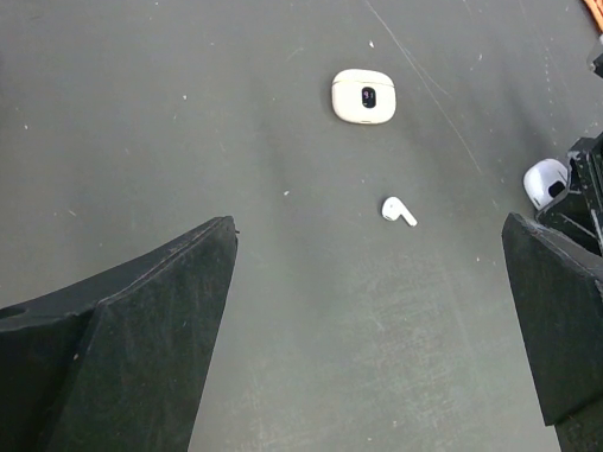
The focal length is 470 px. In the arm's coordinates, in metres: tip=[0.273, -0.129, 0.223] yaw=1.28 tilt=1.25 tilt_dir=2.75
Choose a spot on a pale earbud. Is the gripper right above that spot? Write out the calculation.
Pale earbud: pixel (394, 208)
Where the gripper would land: (281, 291)
Error right in the picture: about 0.085 m
Error up in the picture: about 0.068 m
Picture right, in the arm's axes = (cos(yaw), sin(yaw)) = (cos(1.28), sin(1.28)) = (0.287, 0.958)
Picture up, in the arm's axes = (-sin(yaw), cos(yaw)) = (-0.958, 0.287)
Move = error right * picture right + error up * picture up = 0.085 * (0.287, 0.958) + 0.068 * (-0.958, 0.287) = (-0.041, 0.101) m
Target = tip + move = (0.273, -0.129) + (-0.041, 0.101) = (0.232, -0.028) m
Distance to move = sqrt((-0.041)^2 + 0.101^2) = 0.109 m
Lined up (within 0.02 m)? 0.109 >= 0.02, so no
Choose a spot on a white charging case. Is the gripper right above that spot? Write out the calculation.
White charging case: pixel (362, 93)
Where the gripper would land: (281, 291)
Error right in the picture: about 0.051 m
Error up in the picture: about 0.155 m
Picture right, in the arm's axes = (cos(yaw), sin(yaw)) = (cos(1.28), sin(1.28)) = (0.287, 0.958)
Picture up, in the arm's axes = (-sin(yaw), cos(yaw)) = (-0.958, 0.287)
Move = error right * picture right + error up * picture up = 0.051 * (0.287, 0.958) + 0.155 * (-0.958, 0.287) = (-0.134, 0.093) m
Target = tip + move = (0.273, -0.129) + (-0.134, 0.093) = (0.139, -0.036) m
Distance to move = sqrt((-0.134)^2 + 0.093^2) = 0.163 m
Lined up (within 0.02 m)? 0.163 >= 0.02, so no
